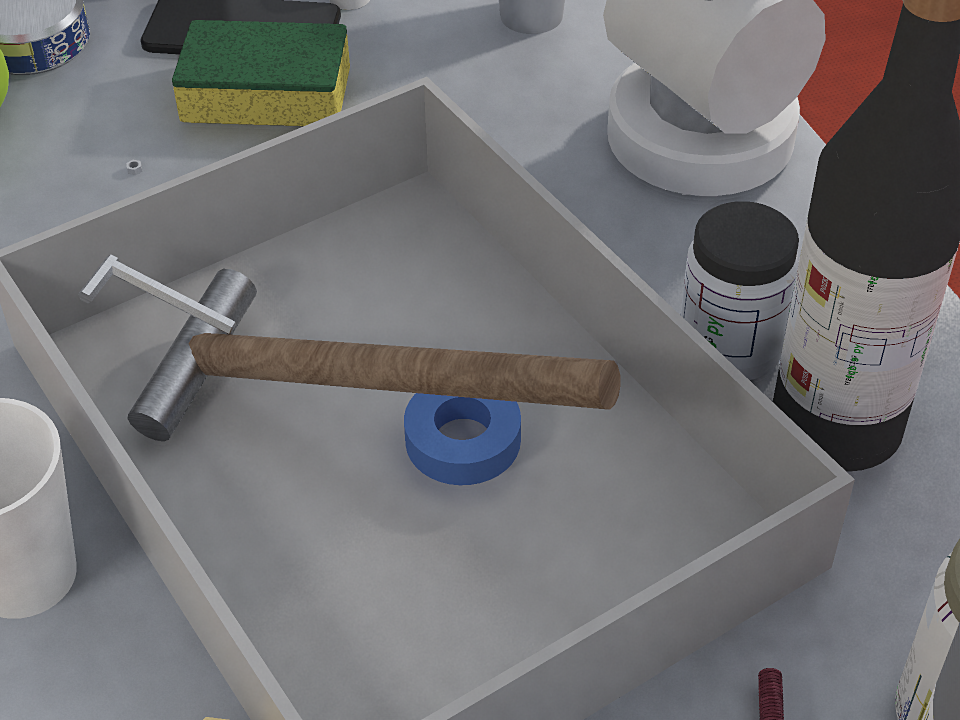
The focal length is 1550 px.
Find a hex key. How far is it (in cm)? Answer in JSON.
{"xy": [154, 289], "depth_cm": 88.5}
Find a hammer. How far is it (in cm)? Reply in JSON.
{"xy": [353, 367], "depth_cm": 83.5}
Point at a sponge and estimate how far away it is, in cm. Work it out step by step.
Location: (261, 72)
Opposite edges: (175, 71), (347, 75)
Span in the image = √((347 - 175)² + (75 - 71)²) = 172 px
True span ≈ 11.9 cm
Depth = focal length × true span / span in the image = 1550 × 11.9 / 172 = 107.2 cm
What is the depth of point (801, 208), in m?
1.023
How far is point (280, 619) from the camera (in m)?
0.806
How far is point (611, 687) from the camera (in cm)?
76.2
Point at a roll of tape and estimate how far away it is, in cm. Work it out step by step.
Location: (461, 454)
Opposite edges: (405, 436), (519, 446)
Span in the image = √((519 - 405)² + (446 - 436)²) = 114 px
True span ≈ 6.3 cm
Depth = focal length × true span / span in the image = 1550 × 6.3 / 114 = 85.7 cm
